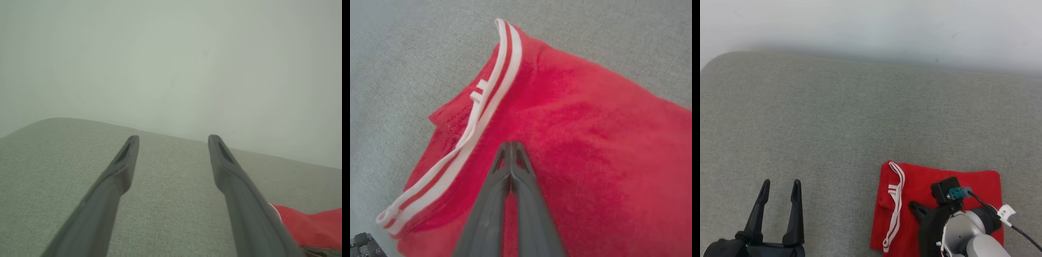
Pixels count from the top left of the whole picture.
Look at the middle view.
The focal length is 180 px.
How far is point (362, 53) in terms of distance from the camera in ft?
0.748

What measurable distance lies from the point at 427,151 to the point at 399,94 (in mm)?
89

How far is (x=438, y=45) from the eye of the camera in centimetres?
19.1

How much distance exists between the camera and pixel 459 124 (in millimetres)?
131

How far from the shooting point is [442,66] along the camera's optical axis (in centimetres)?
17.8

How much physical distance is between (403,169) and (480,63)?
4.67 inches

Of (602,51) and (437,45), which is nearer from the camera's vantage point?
(602,51)

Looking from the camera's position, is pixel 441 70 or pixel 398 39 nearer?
pixel 441 70

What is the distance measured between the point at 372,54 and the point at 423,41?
0.268ft

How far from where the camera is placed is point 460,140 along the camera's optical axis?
0.121 m

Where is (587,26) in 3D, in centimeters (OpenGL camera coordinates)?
(5.7, 8.8, -15.8)

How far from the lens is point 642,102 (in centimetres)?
11.1

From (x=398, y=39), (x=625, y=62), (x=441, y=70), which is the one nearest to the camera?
(x=625, y=62)

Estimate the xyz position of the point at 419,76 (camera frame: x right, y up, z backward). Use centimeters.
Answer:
(-10.5, 5.3, -18.2)

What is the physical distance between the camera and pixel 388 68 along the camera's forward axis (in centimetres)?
20.0

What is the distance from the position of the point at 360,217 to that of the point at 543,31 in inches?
9.35

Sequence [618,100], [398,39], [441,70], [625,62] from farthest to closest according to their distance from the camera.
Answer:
1. [398,39]
2. [441,70]
3. [625,62]
4. [618,100]

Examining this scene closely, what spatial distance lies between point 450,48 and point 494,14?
5.8 centimetres

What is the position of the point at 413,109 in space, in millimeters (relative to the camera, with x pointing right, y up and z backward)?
(-106, 18, -170)

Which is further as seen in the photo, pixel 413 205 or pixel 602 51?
pixel 602 51

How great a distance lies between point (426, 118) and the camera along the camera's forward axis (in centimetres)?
16.2

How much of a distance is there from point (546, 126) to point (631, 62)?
0.084m

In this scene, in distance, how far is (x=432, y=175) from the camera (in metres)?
0.116
